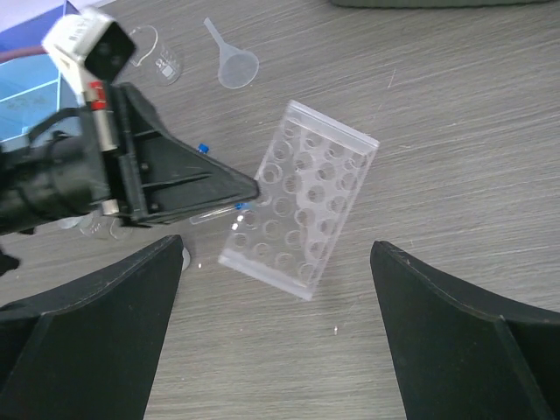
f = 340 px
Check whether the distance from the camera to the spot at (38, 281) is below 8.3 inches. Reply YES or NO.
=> NO
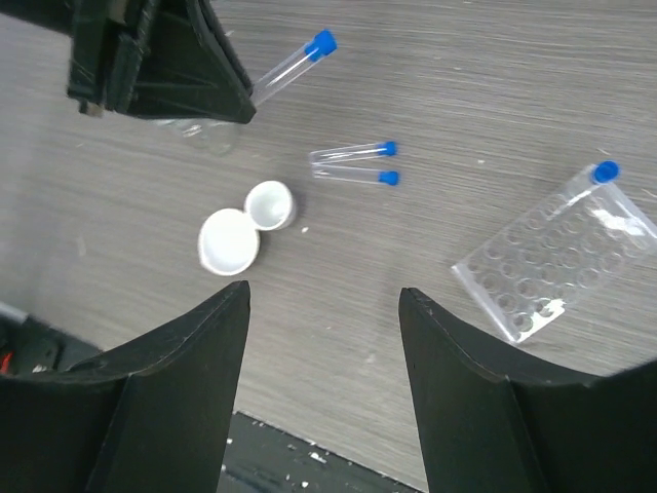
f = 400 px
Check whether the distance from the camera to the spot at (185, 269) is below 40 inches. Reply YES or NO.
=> YES
